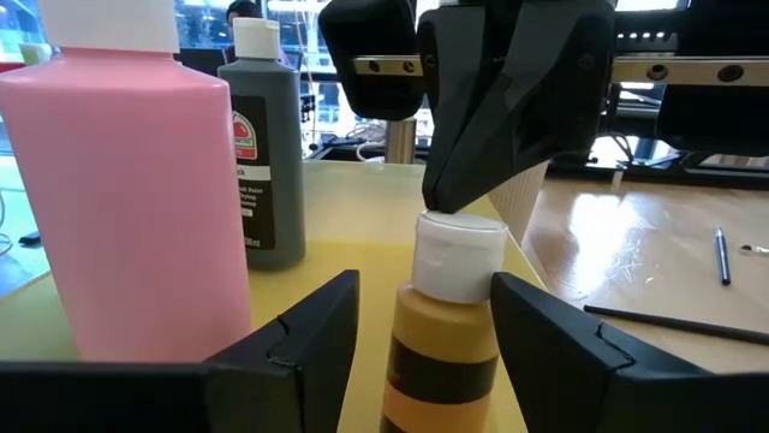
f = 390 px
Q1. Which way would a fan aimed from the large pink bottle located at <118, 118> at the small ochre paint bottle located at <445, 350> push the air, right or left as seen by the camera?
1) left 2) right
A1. 2) right

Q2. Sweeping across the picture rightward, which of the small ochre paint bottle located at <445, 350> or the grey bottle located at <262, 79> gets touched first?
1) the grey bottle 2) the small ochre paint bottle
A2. 1) the grey bottle

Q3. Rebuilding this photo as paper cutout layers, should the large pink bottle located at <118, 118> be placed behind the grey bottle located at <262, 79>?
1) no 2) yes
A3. 1) no

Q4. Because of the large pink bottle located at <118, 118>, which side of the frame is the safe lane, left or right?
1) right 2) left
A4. 1) right

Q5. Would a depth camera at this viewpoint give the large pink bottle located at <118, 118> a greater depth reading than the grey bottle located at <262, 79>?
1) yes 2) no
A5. 2) no

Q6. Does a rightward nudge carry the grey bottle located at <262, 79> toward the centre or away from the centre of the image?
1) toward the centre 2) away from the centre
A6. 1) toward the centre

